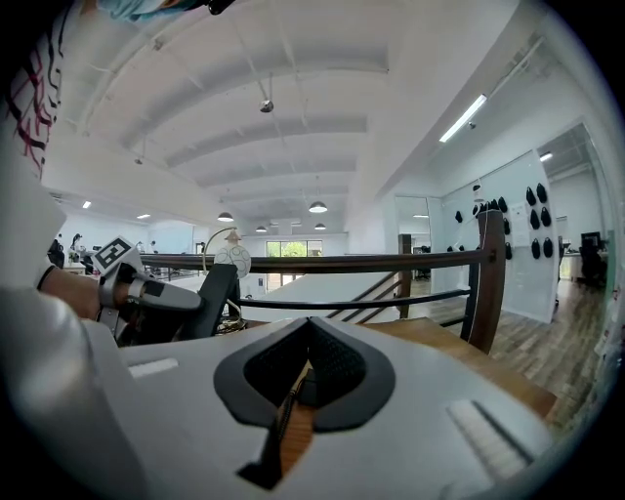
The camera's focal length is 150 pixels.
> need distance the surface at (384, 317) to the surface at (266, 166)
493 cm
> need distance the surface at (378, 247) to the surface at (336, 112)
327 cm
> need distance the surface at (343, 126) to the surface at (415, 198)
253 cm
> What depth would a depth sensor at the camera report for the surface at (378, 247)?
352 cm
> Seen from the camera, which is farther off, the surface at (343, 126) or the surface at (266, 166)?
the surface at (266, 166)
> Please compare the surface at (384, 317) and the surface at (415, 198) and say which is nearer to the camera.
the surface at (384, 317)
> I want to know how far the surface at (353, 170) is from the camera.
450 cm
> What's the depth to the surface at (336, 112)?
248 cm
